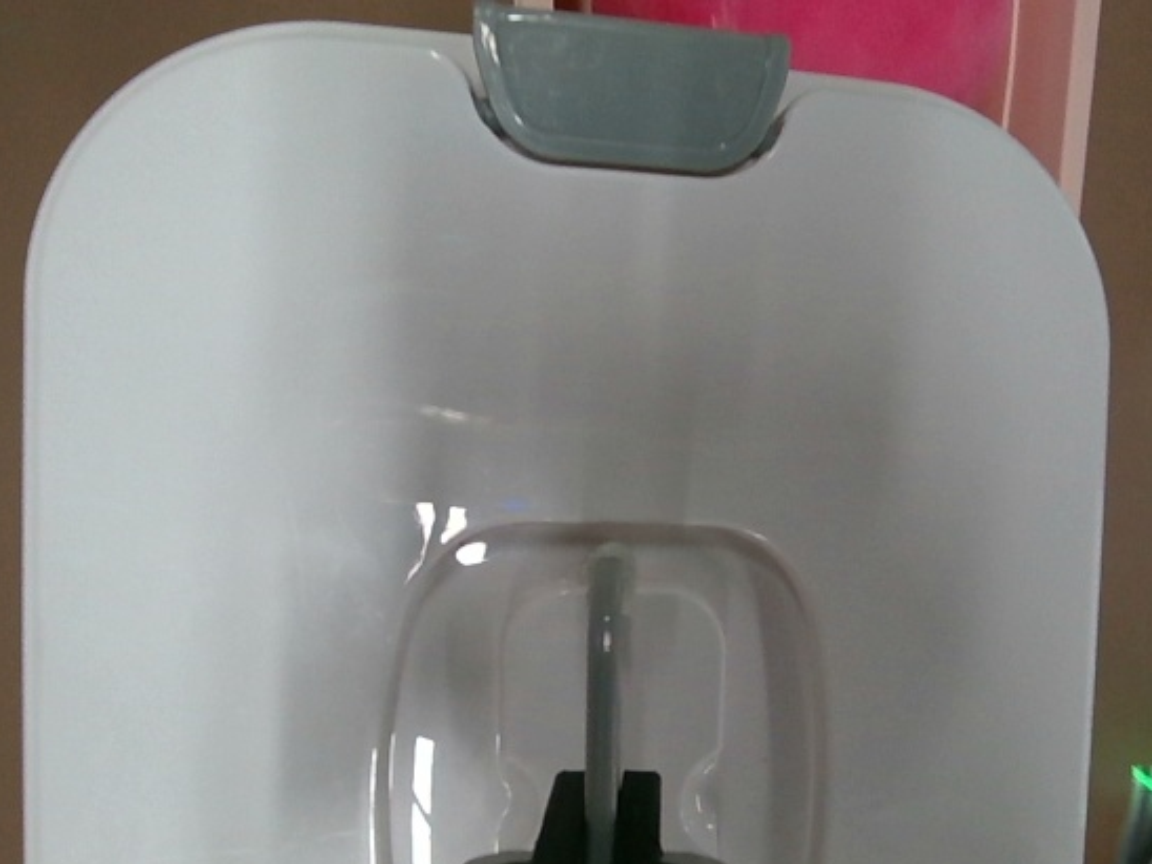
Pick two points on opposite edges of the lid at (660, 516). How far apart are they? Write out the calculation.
Real size: about 23.8 cm
Edge pixels: (24, 516), (1102, 516)
Apparent size = 1102 - 24 = 1078 px
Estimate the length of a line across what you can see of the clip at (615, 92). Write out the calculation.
Real size: about 6.1 cm
Edge pixels: (480, 77), (777, 112)
Apparent size = sqrt((777 - 480)^2 + (112 - 77)^2) = 299 px
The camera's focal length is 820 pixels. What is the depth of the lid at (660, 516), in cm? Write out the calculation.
Distance = focal length * real size / apparent size = 820 * 23.8 / 1078 = 18.1 cm
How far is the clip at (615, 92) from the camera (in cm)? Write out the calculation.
Distance = focal length * real size / apparent size = 820 * 6.1 / 299 = 16.7 cm
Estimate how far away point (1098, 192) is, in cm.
50.5
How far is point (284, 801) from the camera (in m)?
0.180
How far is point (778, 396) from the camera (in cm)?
19.1
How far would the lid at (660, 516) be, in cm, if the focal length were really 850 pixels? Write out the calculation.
Distance = focal length * real size / apparent size = 850 * 23.8 / 1078 = 18.8 cm
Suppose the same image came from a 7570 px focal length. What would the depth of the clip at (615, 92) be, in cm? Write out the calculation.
Distance = focal length * real size / apparent size = 7570 * 6.1 / 299 = 154.4 cm
